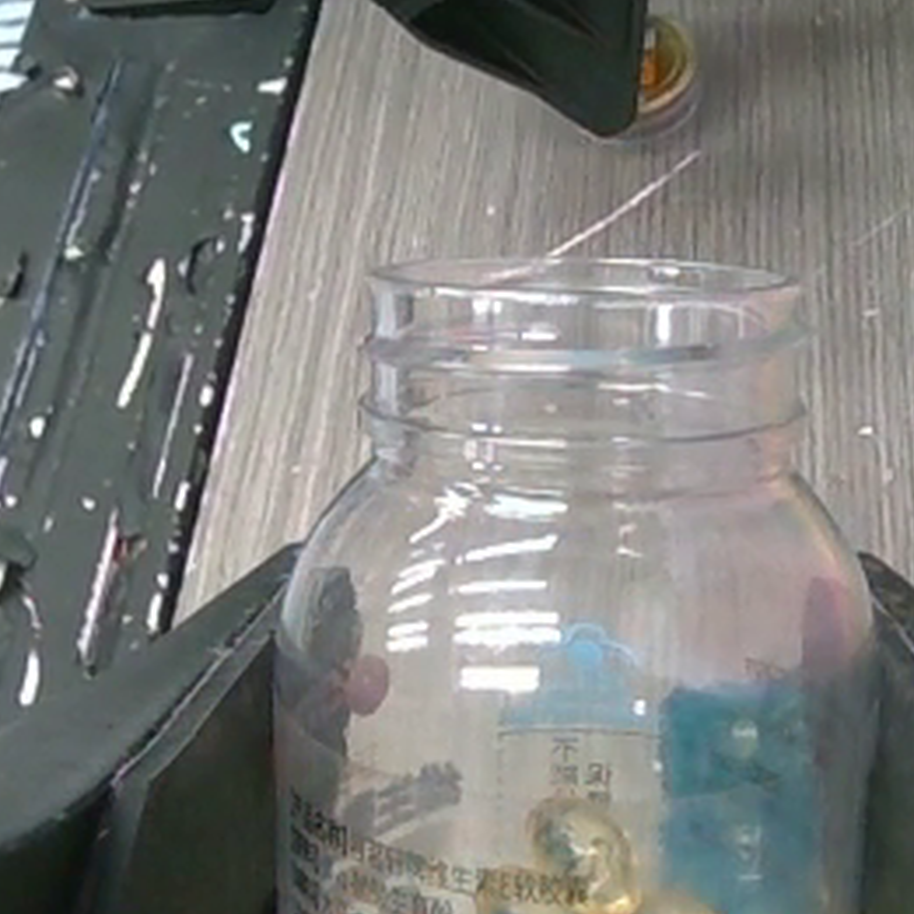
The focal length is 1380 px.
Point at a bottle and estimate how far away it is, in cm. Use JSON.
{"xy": [572, 660], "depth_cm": 9.9}
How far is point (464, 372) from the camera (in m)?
0.10
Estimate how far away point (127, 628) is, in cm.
34.7
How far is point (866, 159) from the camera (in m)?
0.38
